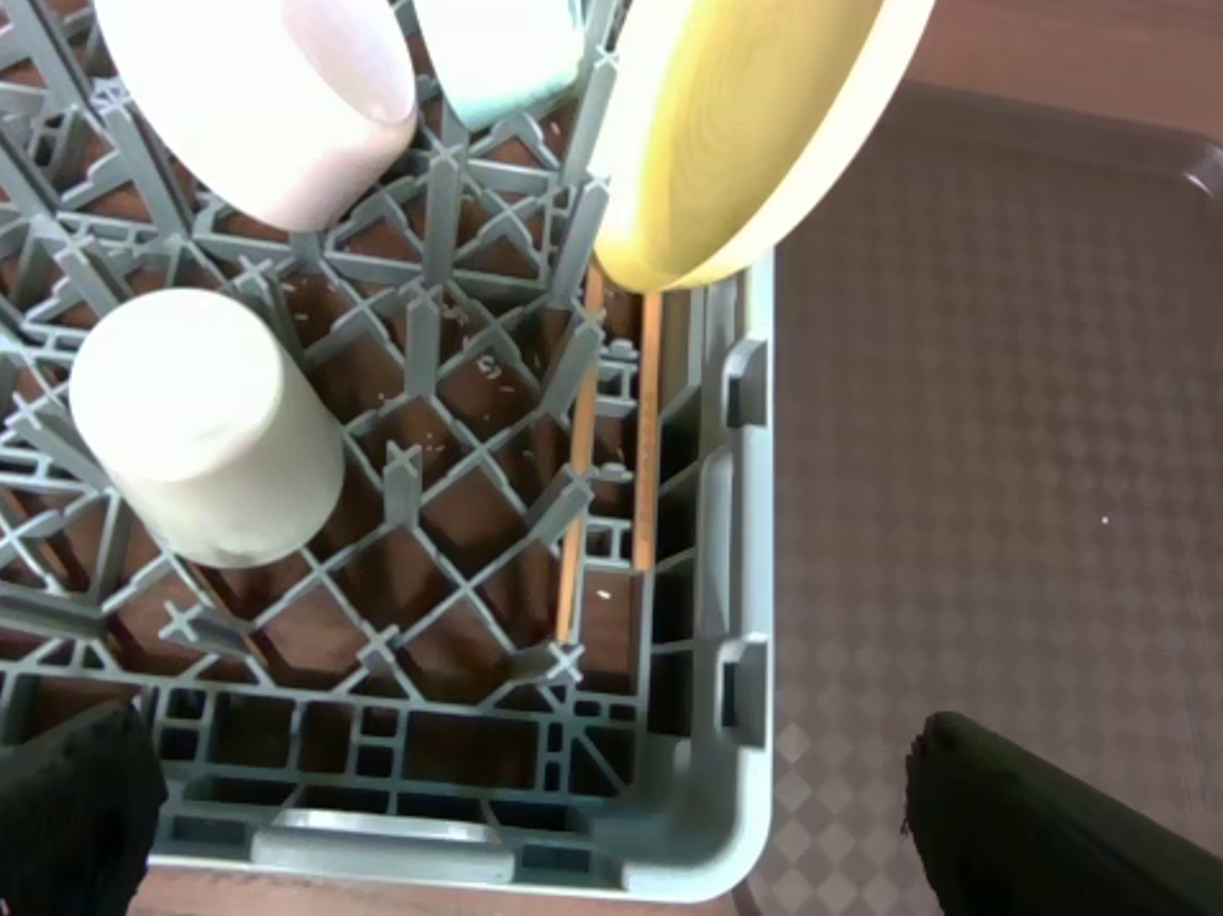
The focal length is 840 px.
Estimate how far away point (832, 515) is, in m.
0.35
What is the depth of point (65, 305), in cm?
32.3
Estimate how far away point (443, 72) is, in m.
0.29
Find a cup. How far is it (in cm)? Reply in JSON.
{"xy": [267, 75], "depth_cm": 25.3}
